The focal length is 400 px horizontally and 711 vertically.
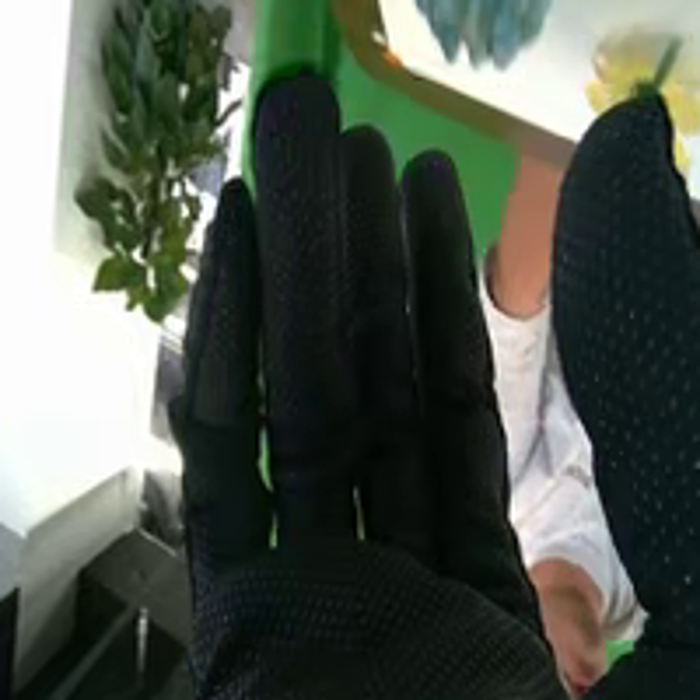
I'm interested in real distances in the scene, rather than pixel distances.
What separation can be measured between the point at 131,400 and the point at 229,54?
5.227ft

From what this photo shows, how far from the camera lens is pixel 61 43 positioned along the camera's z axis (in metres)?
2.048

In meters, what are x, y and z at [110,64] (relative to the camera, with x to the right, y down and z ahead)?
(-1.326, -0.888, 2.204)

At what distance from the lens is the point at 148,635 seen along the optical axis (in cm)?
261.0

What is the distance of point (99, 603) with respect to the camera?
9.109ft

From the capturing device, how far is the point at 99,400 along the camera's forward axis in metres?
2.675

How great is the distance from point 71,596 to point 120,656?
1.708 ft

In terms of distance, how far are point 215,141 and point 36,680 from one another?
223.9cm

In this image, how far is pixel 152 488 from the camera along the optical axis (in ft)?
10.654

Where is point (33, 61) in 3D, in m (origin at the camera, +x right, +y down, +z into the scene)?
(-1.601, -0.821, 2.023)

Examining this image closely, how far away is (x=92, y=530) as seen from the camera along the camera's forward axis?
2.797m

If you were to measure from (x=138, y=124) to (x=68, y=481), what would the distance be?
4.502 ft

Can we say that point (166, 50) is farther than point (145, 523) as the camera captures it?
No

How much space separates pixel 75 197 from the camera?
226.0cm

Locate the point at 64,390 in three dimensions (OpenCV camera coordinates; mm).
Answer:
(-1733, 138, 2415)

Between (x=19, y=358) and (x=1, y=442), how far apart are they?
28.7 cm

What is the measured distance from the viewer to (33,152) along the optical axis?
2.085 m

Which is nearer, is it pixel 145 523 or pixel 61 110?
pixel 61 110

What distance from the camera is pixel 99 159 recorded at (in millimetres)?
2324

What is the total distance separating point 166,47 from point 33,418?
142.1 cm
